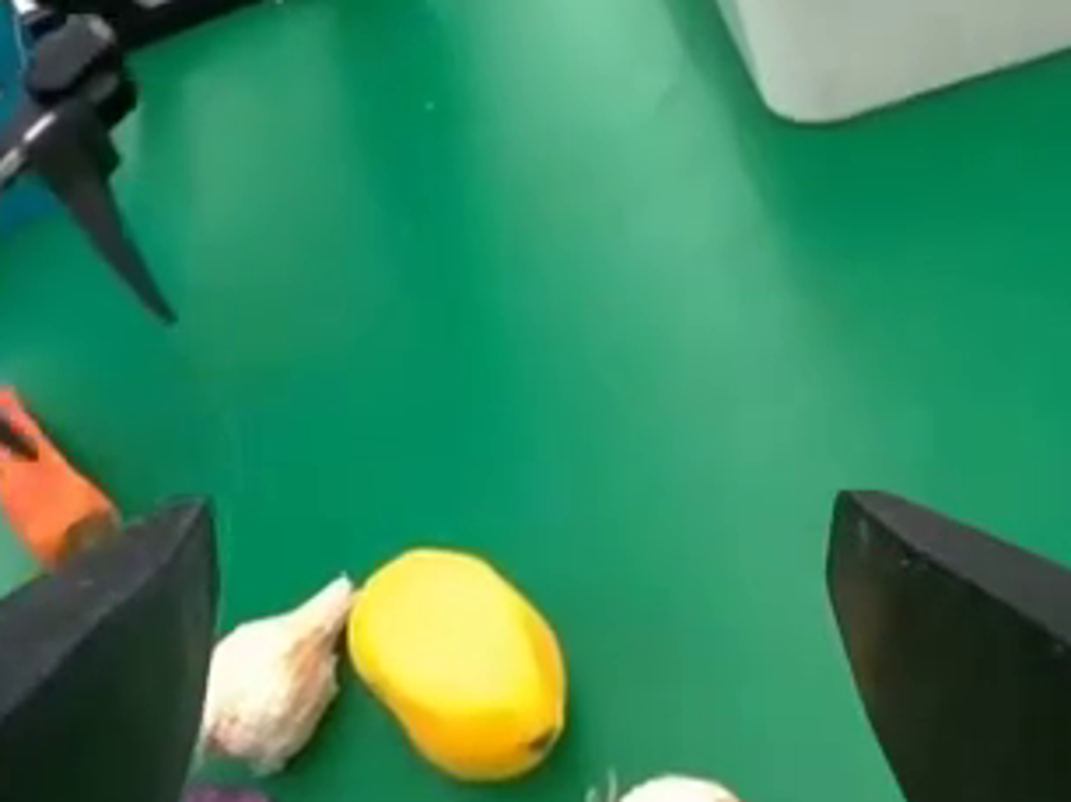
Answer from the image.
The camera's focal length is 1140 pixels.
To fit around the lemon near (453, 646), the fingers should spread 4 cm.
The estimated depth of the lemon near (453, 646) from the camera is 30 cm.
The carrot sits 41 cm from the camera.
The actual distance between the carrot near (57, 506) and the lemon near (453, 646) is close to 18 cm.
